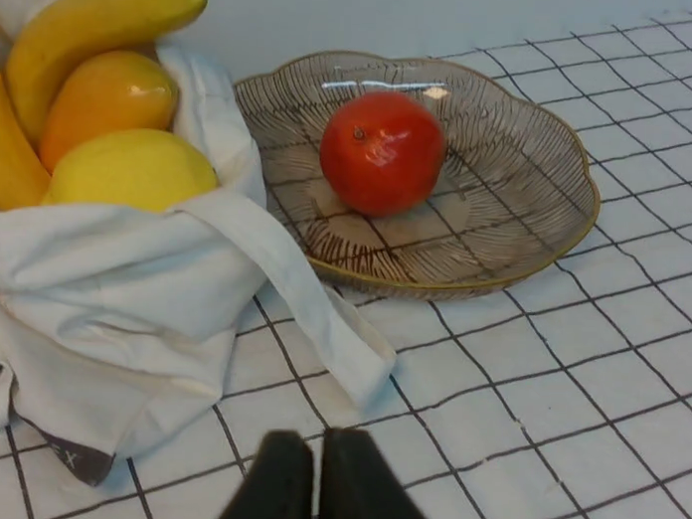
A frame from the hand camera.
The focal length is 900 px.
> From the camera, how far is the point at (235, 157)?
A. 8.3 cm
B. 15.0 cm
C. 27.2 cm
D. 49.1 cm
D
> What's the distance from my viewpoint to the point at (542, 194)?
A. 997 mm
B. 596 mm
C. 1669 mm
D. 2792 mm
B
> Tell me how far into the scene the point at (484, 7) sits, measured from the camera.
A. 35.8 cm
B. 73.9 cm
B
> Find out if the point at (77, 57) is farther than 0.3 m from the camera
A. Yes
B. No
A
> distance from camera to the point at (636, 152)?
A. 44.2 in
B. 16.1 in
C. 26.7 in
C
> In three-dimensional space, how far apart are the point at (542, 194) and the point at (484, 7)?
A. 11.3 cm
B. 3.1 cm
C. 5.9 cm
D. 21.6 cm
D
